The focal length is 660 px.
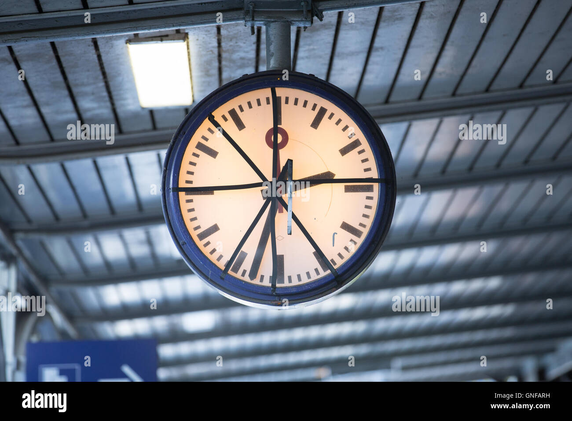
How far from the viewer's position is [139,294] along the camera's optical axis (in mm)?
12312

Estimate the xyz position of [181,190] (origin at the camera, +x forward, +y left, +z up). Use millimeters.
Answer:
(3557, 557, 107)

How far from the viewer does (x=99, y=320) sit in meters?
12.9

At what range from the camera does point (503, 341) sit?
22406mm

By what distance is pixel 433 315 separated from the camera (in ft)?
61.2

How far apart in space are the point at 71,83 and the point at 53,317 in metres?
6.97

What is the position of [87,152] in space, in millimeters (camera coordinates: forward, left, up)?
(7672, 2294, 668)

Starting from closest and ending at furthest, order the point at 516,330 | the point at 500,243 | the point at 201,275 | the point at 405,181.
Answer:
the point at 201,275, the point at 405,181, the point at 500,243, the point at 516,330

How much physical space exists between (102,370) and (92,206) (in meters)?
2.16

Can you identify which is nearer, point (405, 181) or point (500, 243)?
point (405, 181)

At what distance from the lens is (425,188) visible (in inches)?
384

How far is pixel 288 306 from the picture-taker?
10.9 ft

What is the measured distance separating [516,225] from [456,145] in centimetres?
377

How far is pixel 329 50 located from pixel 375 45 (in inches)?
18.2

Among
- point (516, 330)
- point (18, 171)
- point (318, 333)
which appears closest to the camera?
point (18, 171)

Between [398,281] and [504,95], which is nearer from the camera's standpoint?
[504,95]

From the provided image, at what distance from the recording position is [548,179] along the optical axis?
34.0ft

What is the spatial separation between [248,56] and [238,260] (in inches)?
139

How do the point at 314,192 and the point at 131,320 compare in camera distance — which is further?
the point at 131,320

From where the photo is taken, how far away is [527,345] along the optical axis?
23469 millimetres

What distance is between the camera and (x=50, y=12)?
5094 mm

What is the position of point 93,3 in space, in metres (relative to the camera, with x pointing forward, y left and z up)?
(5.14, 1.49, 1.60)

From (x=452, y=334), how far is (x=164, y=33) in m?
16.5
